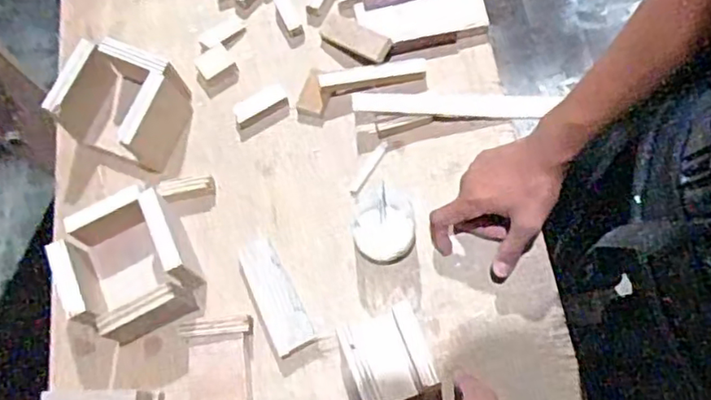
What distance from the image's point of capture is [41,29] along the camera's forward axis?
160.3cm

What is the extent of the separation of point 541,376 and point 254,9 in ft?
1.75

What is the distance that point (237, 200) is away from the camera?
0.67 metres

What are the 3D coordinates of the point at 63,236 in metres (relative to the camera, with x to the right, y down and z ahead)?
(-0.288, 0.036, 0.600)

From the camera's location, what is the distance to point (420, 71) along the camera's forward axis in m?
0.70

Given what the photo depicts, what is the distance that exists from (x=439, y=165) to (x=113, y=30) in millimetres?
426

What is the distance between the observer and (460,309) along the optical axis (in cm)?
61.1

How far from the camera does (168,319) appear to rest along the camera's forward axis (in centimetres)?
62.2

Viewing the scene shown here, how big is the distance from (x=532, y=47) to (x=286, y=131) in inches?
40.86

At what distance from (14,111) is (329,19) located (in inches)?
24.85

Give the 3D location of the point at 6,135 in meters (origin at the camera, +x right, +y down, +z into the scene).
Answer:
(-0.597, -0.111, 1.043)

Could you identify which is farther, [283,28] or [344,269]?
[283,28]

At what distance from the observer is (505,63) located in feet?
4.96

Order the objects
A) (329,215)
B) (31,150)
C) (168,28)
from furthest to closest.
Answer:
(31,150) > (168,28) > (329,215)

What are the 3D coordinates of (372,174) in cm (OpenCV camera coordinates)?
(1.8, -2.8, 67.2)

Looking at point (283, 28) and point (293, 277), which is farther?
point (283, 28)

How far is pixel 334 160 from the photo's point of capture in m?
0.68

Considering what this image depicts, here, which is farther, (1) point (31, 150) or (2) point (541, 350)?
(1) point (31, 150)

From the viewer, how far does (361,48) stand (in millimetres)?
698

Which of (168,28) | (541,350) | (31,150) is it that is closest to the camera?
(541,350)

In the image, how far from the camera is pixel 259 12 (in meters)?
0.75

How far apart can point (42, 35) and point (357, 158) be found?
1.29m

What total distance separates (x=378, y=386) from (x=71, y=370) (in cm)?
30.6
